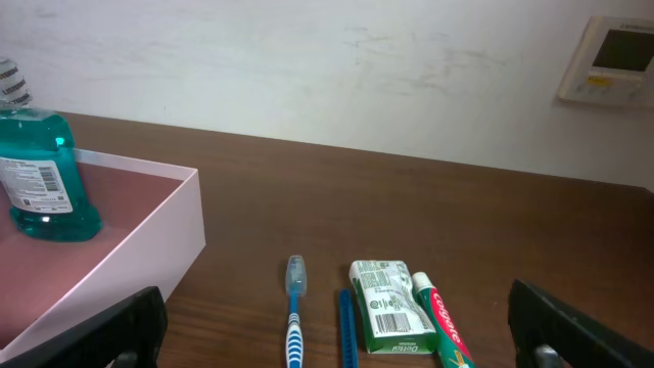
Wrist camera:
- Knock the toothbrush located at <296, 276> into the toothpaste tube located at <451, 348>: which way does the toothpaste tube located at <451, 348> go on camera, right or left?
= right
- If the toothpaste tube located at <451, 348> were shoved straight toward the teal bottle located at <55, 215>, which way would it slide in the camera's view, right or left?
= left
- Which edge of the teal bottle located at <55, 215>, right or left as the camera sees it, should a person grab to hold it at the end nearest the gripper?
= right
